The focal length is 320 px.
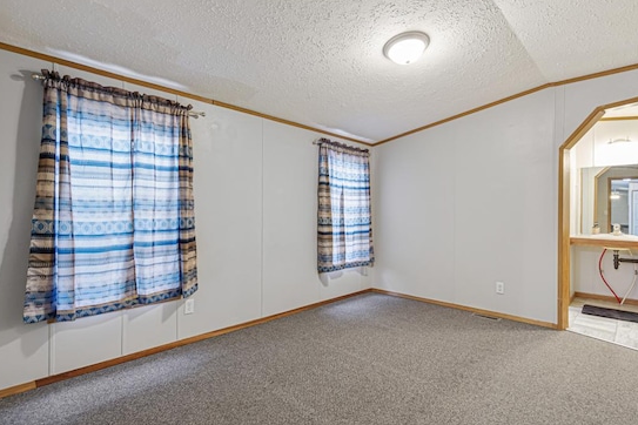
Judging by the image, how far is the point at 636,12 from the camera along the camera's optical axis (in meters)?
1.87

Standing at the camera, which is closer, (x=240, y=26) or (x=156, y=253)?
(x=240, y=26)

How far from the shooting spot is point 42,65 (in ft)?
7.37

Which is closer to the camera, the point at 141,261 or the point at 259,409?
the point at 259,409

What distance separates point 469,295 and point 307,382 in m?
2.33

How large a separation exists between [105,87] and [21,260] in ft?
4.15

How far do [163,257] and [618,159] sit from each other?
17.6ft

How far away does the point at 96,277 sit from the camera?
2412 millimetres

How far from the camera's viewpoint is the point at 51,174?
2186 mm

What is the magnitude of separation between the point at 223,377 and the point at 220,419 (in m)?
0.47

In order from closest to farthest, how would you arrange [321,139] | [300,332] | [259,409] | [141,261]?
[259,409]
[141,261]
[300,332]
[321,139]

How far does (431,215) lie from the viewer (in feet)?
13.1

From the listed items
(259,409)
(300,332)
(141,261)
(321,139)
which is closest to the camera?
(259,409)

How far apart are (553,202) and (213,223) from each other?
328 centimetres

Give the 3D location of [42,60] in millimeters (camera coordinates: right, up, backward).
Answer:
(-1813, 1009, -2242)

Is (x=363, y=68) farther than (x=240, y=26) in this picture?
Yes

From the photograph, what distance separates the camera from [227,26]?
80.6 inches

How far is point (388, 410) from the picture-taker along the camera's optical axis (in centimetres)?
187

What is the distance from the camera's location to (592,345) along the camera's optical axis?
2.65 meters

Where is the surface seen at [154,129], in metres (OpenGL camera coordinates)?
(-1.30, 0.66, -2.66)

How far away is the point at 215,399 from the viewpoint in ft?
6.74

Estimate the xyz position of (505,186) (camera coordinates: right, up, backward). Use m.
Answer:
(2.02, 0.29, -3.35)

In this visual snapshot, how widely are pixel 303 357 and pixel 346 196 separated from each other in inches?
84.8
